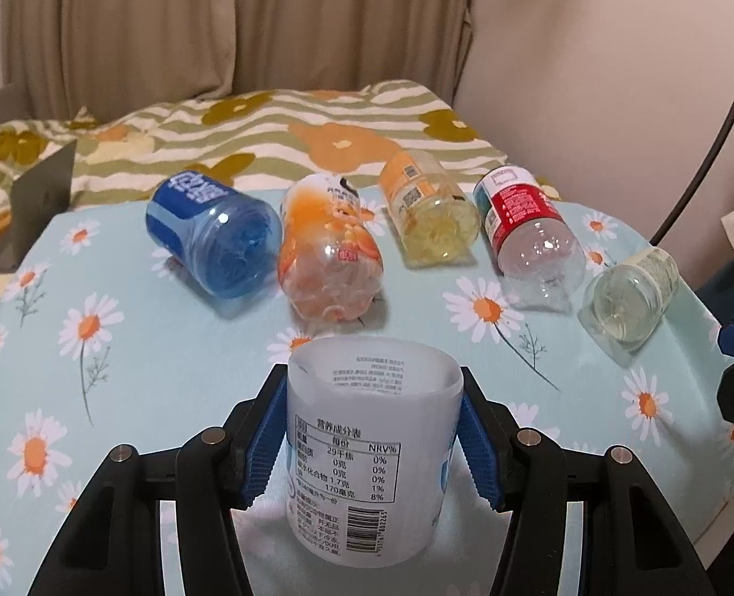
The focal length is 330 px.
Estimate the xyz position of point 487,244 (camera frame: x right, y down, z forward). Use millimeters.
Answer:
(105, -46, 274)

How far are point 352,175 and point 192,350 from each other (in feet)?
1.98

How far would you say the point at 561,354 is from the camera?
202 millimetres

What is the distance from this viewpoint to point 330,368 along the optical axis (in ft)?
0.34

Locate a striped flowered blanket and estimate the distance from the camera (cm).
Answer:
(321, 131), 80.6 cm

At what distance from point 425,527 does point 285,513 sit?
0.233ft

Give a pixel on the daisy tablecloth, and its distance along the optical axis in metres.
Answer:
(132, 389), 0.153 metres

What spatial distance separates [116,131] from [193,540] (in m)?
1.24

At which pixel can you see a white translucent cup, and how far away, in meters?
(372, 449), 0.080 meters

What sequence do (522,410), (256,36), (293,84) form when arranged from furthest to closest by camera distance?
(293,84), (256,36), (522,410)

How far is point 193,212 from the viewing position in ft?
0.56

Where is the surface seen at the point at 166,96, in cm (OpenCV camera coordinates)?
(-83.7, -82.3, 100.0)

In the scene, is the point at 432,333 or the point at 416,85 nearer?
the point at 432,333

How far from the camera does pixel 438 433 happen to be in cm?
8.6

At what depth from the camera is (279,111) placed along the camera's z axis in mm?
820

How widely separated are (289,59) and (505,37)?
85.8cm

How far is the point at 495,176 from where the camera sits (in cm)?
26.3

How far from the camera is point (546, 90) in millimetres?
741

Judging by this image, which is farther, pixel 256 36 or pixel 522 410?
pixel 256 36

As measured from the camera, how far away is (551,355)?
0.661 feet
